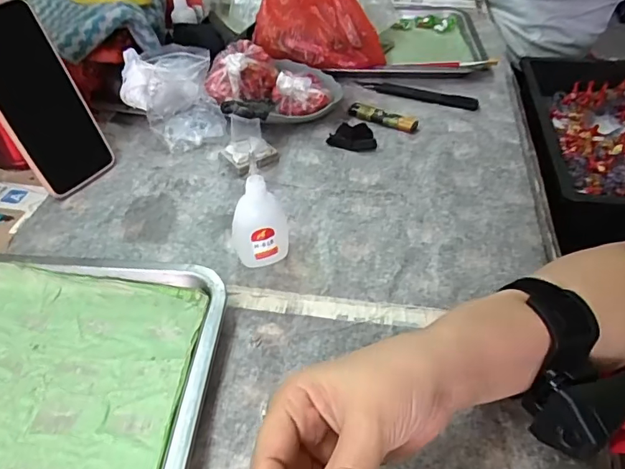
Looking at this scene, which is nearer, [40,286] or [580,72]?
[40,286]

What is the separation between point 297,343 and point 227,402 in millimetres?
66

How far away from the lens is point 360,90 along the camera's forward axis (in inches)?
24.07

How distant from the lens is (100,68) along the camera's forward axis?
1.780 feet

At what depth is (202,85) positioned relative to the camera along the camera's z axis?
21.37 inches

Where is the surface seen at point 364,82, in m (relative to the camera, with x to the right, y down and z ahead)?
(0.065, -0.191, 0.620)

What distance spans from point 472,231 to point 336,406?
10.25 inches

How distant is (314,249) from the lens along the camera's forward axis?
41.6 cm

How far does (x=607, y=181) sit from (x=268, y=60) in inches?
19.49

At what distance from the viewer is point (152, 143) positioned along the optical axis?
526 mm

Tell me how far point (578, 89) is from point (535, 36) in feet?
0.68

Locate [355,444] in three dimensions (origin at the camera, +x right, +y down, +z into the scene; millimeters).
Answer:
(18, 89, 200)

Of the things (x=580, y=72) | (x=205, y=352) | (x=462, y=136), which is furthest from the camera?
(x=580, y=72)

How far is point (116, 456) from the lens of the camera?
0.28 meters

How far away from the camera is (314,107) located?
55.0 centimetres

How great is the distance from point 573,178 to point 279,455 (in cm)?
66.9

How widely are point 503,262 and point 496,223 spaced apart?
4.6cm

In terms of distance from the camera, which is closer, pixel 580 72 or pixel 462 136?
pixel 462 136

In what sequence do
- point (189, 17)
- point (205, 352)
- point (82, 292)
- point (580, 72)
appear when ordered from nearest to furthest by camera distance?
point (205, 352)
point (82, 292)
point (189, 17)
point (580, 72)

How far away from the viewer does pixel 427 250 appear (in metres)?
0.41

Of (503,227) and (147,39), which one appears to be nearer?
(503,227)

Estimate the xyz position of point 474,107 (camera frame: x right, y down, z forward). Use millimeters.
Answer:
(188, -148, 576)

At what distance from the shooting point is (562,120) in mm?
919
